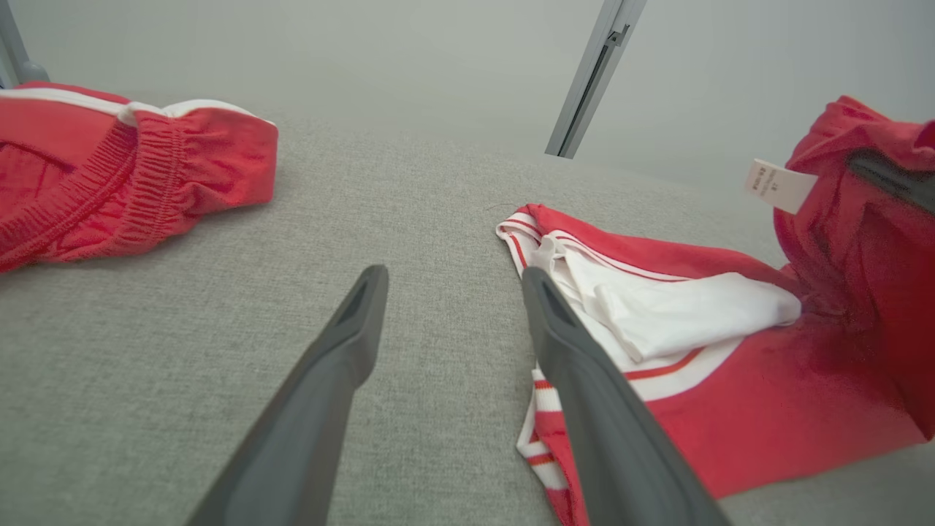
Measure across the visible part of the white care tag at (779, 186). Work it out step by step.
Real size ≈ 2.3 cm
Edges: (773, 207), (785, 168)
Size in pixels = √((785 - 773)² + (207 - 168)²) = 41 px
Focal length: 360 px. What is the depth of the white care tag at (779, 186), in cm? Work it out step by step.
Depth = focal length · real size / size in pixels = 360 · 2.3 / 41 = 20.2 cm
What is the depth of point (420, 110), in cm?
68.0
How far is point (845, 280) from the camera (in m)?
0.204
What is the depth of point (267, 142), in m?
0.209
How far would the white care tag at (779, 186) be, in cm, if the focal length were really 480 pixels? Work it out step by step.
Depth = focal length · real size / size in pixels = 480 · 2.3 / 41 = 26.9 cm
